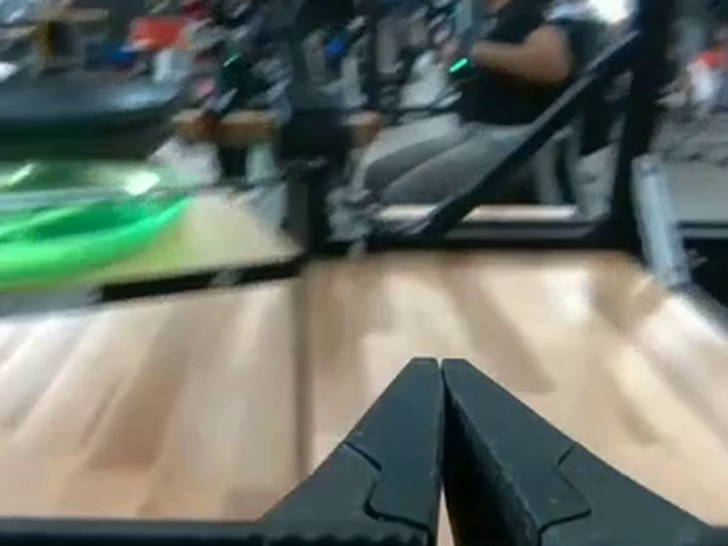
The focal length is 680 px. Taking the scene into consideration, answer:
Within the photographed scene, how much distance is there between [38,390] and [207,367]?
114 mm

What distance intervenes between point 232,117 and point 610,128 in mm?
1147

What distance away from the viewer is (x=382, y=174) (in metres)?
2.01

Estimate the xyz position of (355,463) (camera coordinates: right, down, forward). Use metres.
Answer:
(-0.001, 0.020, 0.069)

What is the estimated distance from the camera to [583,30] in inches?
78.92

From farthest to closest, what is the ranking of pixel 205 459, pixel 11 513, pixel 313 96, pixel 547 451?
1. pixel 313 96
2. pixel 205 459
3. pixel 11 513
4. pixel 547 451

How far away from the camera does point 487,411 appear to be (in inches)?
3.27

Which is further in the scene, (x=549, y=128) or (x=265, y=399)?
(x=549, y=128)

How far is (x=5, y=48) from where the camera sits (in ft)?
15.13

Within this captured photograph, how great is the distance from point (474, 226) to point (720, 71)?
493.0cm

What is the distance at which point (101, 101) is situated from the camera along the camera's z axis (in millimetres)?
428

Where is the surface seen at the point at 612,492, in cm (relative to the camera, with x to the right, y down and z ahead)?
(2.3, 2.1, 6.3)

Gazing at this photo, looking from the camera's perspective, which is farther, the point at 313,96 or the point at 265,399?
the point at 313,96

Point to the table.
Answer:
(422, 361)

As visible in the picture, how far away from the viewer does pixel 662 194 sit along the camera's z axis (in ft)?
2.37

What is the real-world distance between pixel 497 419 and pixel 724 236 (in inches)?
31.37

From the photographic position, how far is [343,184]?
74.6 cm

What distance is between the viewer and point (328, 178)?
28.91 inches
